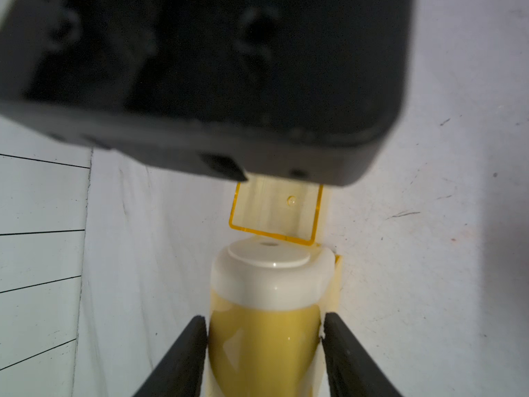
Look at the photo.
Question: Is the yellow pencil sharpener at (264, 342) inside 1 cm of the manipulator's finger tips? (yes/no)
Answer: No

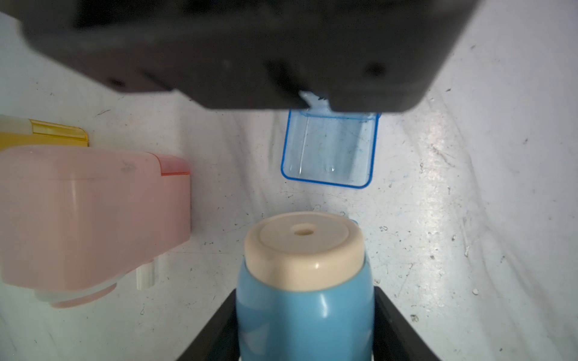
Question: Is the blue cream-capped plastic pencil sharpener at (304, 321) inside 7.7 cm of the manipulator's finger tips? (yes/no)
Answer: Yes

